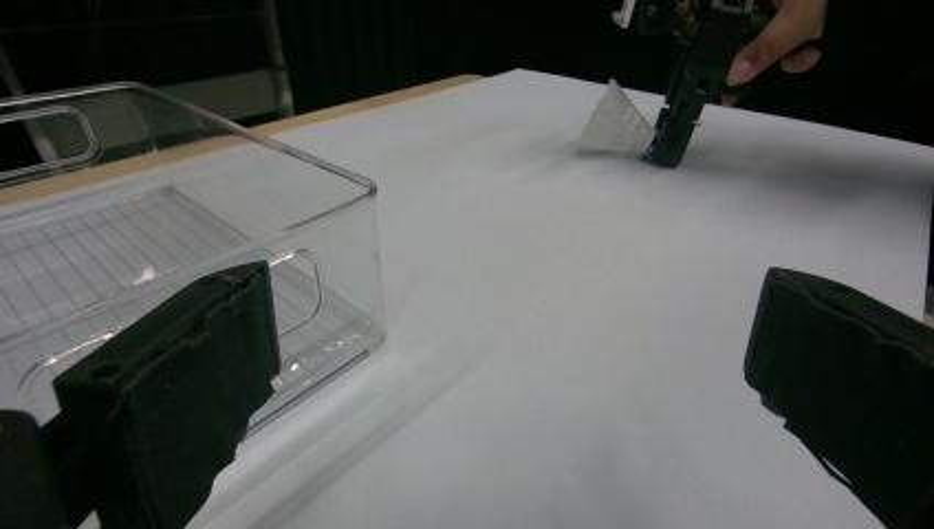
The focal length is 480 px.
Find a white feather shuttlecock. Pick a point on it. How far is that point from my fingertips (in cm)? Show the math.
Where the fingertips would meet: pixel (507, 296), depth: about 11.4 cm
White feather shuttlecock: pixel (617, 131), depth: about 41.6 cm
Forward = object depth - fingertip depth = 41.6 - 11.4 = 30.2 cm
Right of the fingertips: about 12.2 cm
Down from the fingertips: about -12.4 cm
Straight-line distance = sqrt(forward^2 + right^2 + down^2) = sqrt(30.2^2 + 12.2^2 + (-12.4)^2) = 34.9 cm
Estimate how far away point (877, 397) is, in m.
0.064
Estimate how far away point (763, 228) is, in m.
0.326
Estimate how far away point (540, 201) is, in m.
0.352
